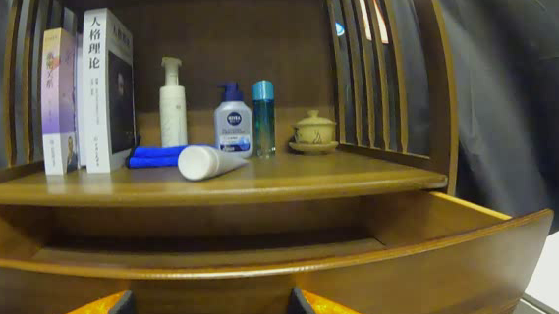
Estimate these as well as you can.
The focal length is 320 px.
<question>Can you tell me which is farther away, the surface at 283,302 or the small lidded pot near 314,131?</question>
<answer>small lidded pot near 314,131</answer>
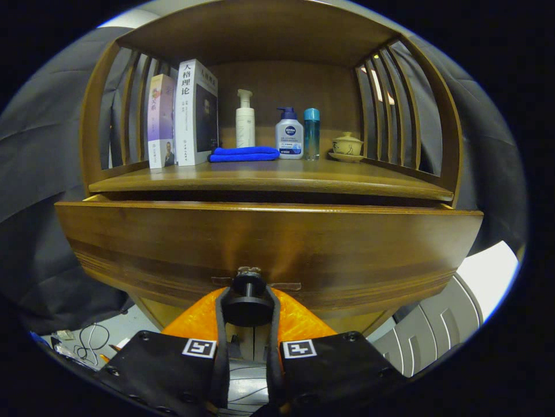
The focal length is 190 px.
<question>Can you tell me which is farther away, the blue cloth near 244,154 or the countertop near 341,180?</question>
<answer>blue cloth</answer>
